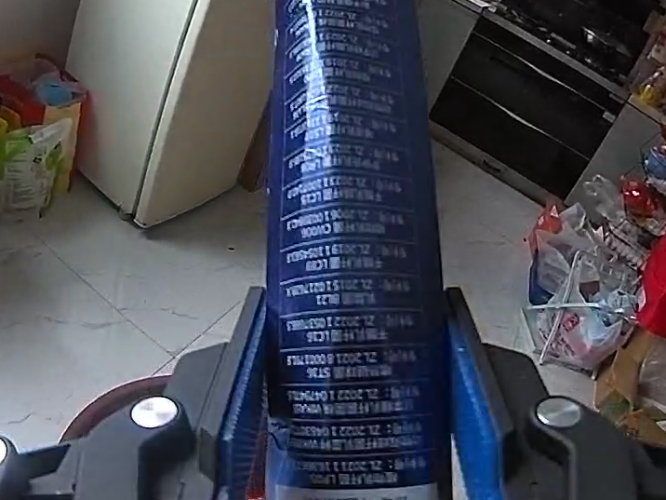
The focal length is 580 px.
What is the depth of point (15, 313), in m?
1.173
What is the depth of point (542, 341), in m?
1.931
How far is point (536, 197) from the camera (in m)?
3.099
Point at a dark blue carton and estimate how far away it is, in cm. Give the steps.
Position in the image: (346, 221)
Endpoints: (267, 259), (440, 253)
Size in pixels = √((440 − 267)² + (259 − 253)²) = 173 px
Real size ≈ 3.5 cm
Distance from the camera = focal length × real size / size in pixels = 580 × 3.5 / 173 = 11.7 cm
